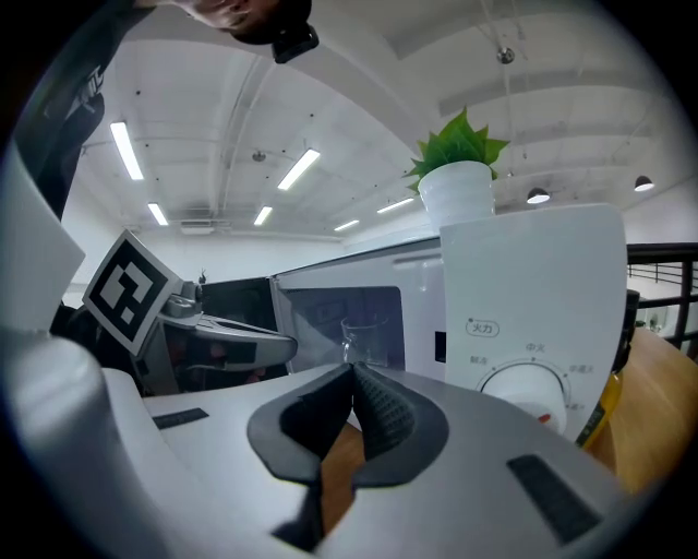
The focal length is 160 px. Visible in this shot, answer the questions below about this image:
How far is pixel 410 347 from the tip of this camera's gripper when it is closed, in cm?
5.3

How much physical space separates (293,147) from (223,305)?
3850 millimetres

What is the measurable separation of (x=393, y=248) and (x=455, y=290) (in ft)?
0.208

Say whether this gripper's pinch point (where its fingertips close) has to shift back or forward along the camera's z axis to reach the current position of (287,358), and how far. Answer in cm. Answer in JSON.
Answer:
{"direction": "forward", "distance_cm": 4.4}

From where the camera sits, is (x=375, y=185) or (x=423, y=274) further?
(x=375, y=185)

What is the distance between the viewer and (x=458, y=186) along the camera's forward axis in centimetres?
15.7

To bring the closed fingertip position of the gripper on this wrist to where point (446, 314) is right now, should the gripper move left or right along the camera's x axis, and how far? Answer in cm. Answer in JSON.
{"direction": "right", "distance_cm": 5.0}

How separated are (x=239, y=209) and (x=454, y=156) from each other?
615.7 cm

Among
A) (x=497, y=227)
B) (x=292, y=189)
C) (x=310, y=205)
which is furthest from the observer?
(x=310, y=205)

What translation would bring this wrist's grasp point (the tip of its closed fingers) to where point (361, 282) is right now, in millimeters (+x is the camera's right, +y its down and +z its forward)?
(15, -52, 43)

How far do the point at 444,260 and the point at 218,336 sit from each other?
163mm

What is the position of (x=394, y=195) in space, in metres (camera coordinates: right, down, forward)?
(1.359, -2.790, 4.970)

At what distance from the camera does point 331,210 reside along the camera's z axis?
587.5 centimetres

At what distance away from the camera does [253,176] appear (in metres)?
3.283

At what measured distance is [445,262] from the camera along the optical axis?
0.068 m

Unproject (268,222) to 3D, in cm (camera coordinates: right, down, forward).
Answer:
(-299.2, -210.5, 533.6)

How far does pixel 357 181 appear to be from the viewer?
170.60 inches

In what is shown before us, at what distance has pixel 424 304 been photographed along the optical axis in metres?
0.107

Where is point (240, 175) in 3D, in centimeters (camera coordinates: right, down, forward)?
(-266.3, -251.5, 307.4)

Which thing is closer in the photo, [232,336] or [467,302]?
[467,302]

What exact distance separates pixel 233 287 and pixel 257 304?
0.196ft

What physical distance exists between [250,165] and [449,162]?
4.368 meters

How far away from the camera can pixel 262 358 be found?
0.132 meters

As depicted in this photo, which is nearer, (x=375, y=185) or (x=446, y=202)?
(x=446, y=202)

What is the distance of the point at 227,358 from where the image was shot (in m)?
0.112

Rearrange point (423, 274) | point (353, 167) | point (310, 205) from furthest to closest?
point (310, 205) → point (353, 167) → point (423, 274)

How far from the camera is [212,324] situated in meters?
0.120
